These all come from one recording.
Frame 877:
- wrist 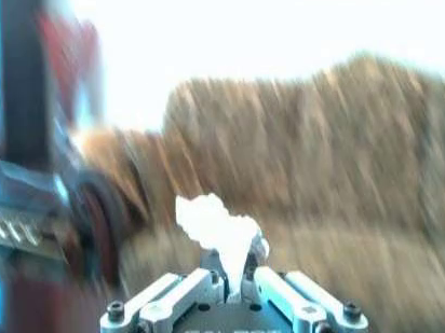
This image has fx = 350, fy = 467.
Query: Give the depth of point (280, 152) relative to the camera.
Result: approx. 5.2 feet
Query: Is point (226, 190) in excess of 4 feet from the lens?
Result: yes
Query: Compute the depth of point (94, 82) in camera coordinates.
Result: approx. 7.4 feet
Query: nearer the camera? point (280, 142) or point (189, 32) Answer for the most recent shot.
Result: point (280, 142)
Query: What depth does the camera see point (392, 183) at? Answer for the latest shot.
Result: approx. 4.7 feet
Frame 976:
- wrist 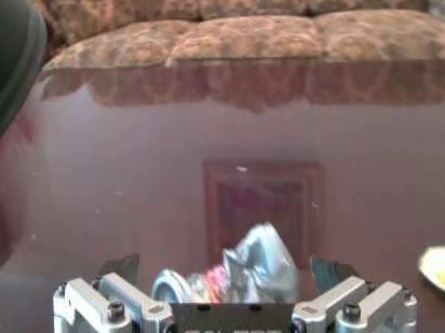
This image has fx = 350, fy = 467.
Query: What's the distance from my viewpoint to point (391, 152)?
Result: approx. 1.8 feet
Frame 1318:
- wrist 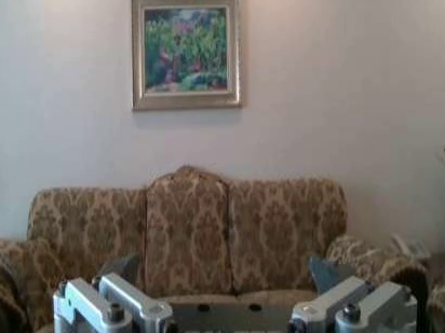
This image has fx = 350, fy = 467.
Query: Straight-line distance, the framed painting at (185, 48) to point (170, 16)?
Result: approx. 0.7 feet
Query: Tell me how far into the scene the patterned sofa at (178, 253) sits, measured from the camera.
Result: approx. 7.4 feet
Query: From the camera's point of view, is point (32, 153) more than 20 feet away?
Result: no
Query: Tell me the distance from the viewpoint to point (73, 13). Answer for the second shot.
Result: approx. 4.9 feet
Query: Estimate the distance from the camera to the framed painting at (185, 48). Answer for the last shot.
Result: approx. 8.6 feet
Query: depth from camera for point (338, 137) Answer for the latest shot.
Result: approx. 8.8 feet
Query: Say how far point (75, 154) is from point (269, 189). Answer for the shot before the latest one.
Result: approx. 1.2 feet
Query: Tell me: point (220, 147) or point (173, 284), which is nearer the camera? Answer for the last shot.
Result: point (173, 284)
